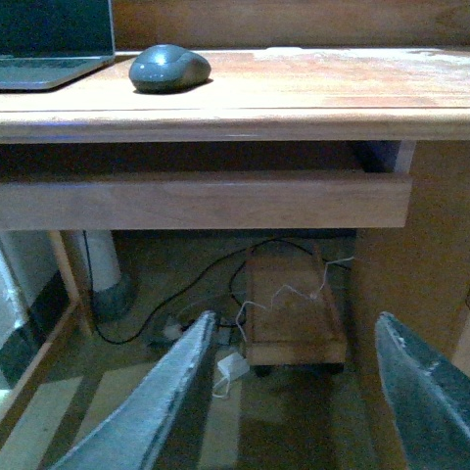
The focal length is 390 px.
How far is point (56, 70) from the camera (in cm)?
44.1
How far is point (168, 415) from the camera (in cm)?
6.7
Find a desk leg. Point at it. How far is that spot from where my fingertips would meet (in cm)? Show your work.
Where the fingertips would meet: at (292, 327), depth ≈ 10.0 cm
Desk leg: at (75, 276), depth ≈ 118.1 cm
Forward = object depth - fingertip depth = 118.1 - 10.0 = 108.1 cm
Right of the fingertips ≈ -57.3 cm
Down from the fingertips ≈ 9.0 cm
Distance = √(forward² + right² + down²) = √(108.1² + (-57.3)² + 9.0²) = 122.7 cm
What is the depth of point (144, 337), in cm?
122.6
